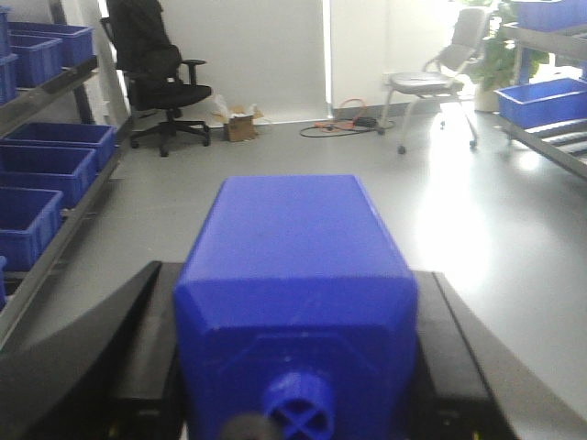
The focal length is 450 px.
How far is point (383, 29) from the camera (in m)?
3.472
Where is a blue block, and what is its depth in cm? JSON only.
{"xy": [296, 293], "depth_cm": 7.7}
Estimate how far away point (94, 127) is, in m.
2.645
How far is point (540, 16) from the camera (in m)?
2.377
